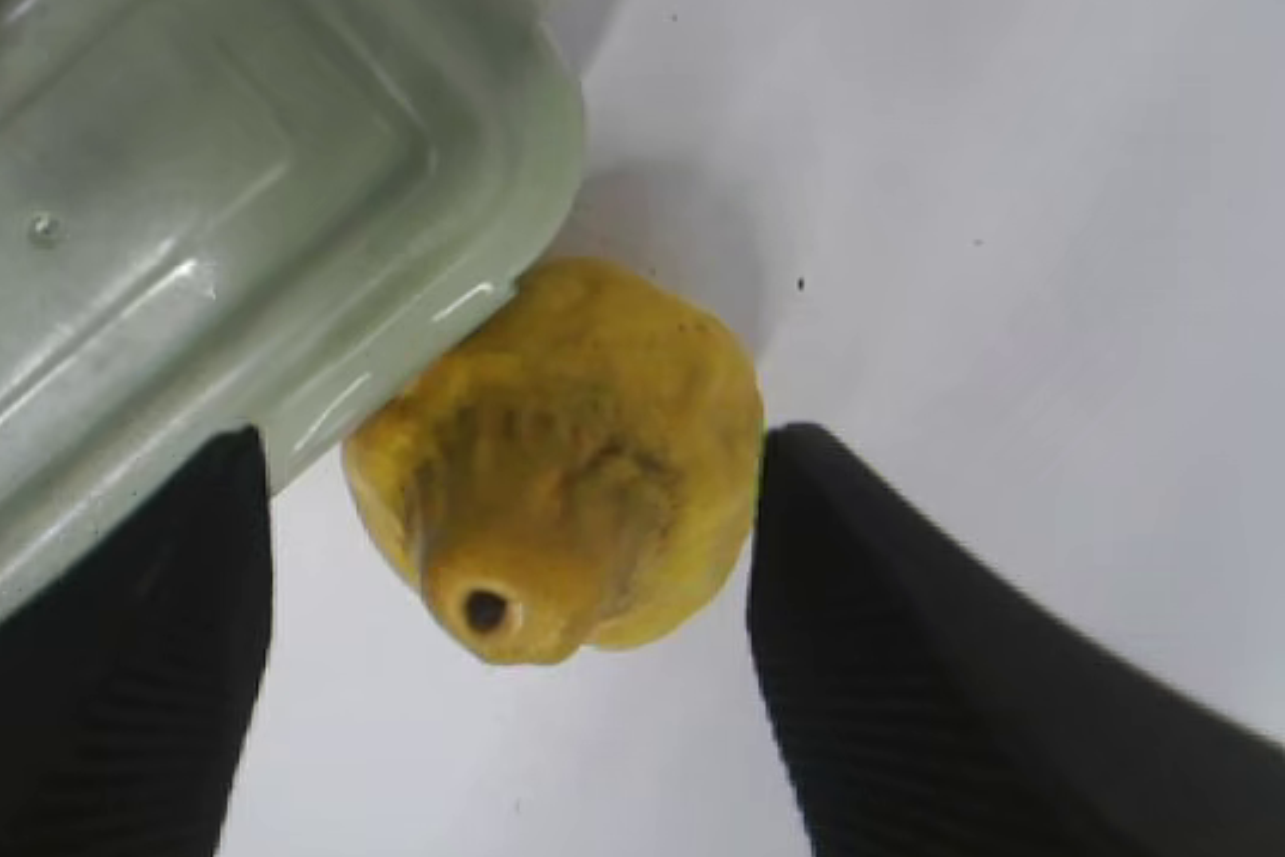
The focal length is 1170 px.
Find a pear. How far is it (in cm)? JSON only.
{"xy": [568, 451], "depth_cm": 18.6}
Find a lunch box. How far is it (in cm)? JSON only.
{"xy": [116, 187], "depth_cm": 17.7}
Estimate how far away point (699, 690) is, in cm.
27.5
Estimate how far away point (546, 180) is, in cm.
18.9
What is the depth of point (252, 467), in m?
0.108
